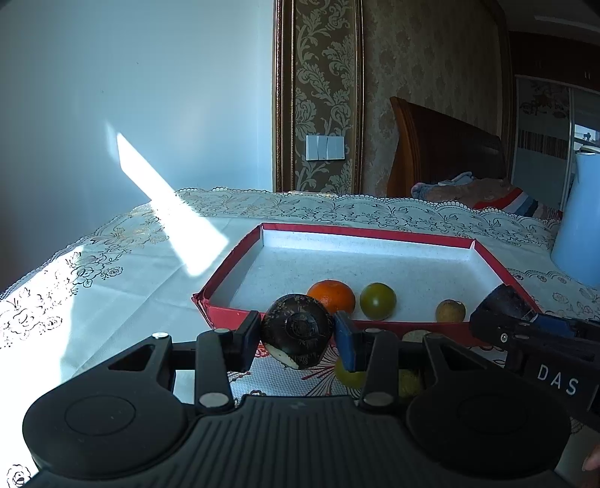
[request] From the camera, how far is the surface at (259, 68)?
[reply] 30.2 inches
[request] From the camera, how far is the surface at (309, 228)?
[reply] 14.8 inches
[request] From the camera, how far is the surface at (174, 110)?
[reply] 28.0 inches
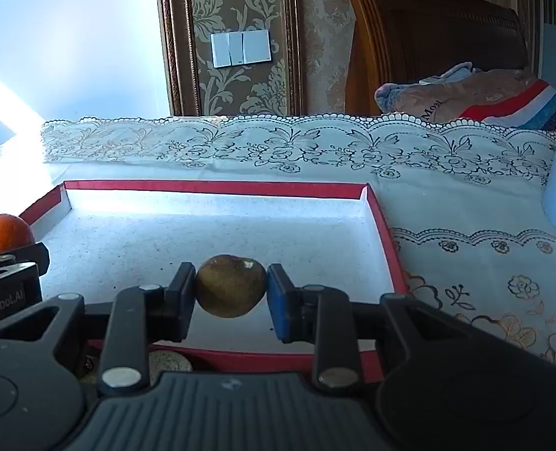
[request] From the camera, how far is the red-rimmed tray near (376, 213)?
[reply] 11.7 inches
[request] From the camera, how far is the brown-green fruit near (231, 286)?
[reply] 5.1 inches
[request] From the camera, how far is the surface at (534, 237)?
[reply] 11.7 inches
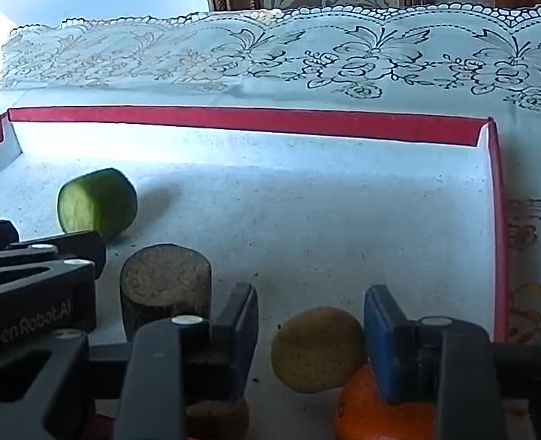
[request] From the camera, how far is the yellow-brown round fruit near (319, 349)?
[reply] 5.4 inches
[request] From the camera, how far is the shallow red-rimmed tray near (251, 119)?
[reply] 11.7 inches
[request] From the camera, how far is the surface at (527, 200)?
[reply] 9.9 inches
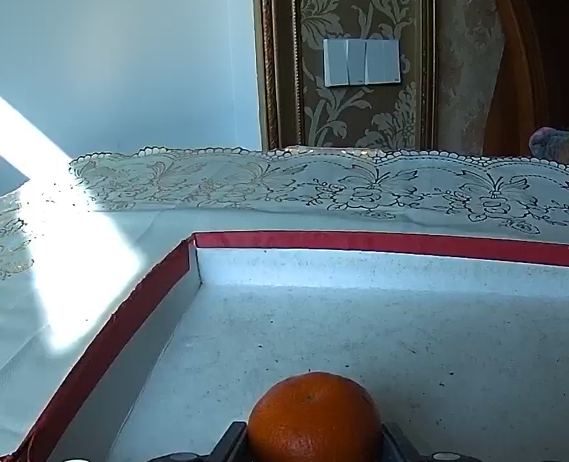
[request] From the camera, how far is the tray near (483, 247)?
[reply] 10.7 inches
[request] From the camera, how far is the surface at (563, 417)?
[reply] 7.0 inches
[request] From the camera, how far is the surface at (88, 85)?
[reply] 29.0 inches
